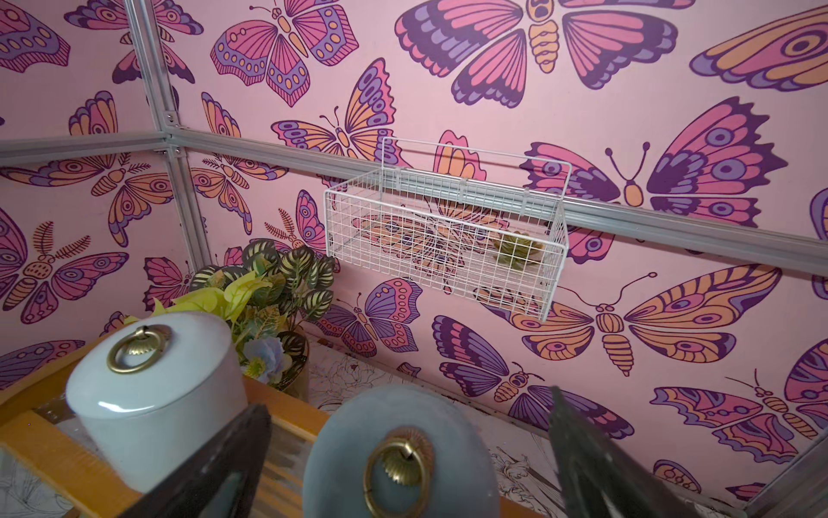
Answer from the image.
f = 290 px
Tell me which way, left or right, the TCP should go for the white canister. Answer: left
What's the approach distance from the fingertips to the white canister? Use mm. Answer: about 41 mm
